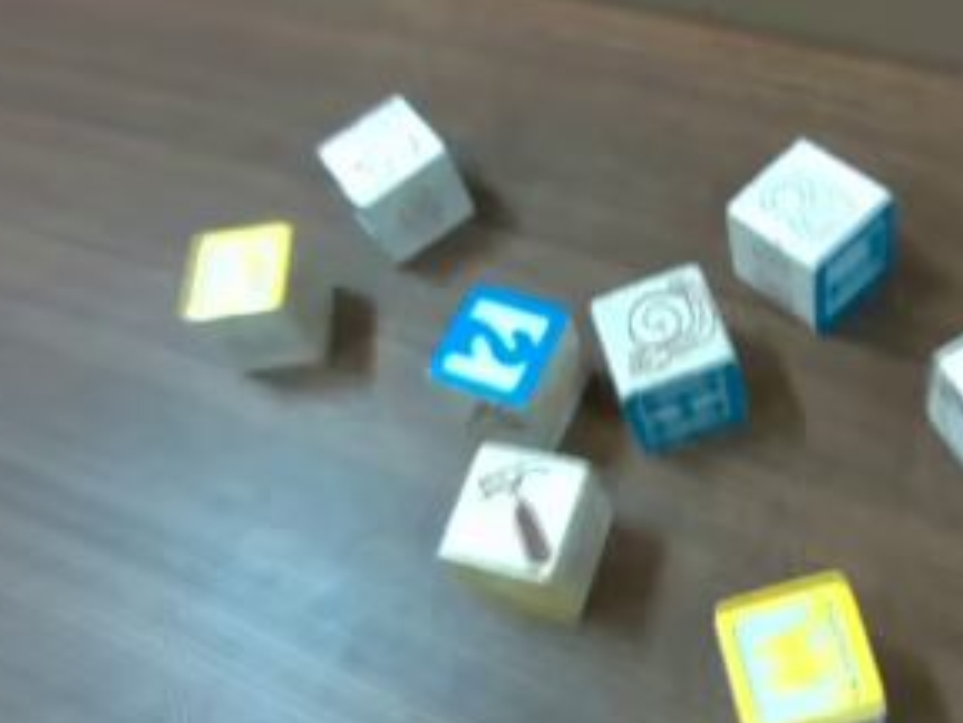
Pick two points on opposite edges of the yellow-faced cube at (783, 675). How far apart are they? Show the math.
Physical span ≈ 2.9 cm
Opposite edges: (735, 688), (871, 653)
Span in pixels = √((871 - 735)² + (688 - 653)²) = 140 px
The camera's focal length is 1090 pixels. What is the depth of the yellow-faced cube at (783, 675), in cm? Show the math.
Depth = focal length · physical span / span in pixels = 1090 · 2.9 / 140 = 22.6 cm
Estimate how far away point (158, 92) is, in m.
0.39
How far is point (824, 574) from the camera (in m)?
0.27
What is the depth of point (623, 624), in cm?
27.3
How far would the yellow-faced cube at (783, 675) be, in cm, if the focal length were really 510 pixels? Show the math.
Depth = focal length · physical span / span in pixels = 510 · 2.9 / 140 = 10.6 cm
